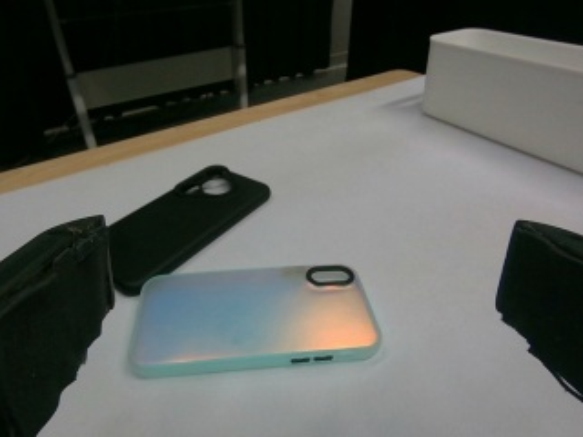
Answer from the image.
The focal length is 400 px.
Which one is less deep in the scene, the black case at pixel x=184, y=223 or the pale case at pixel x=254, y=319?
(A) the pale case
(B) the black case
(A)
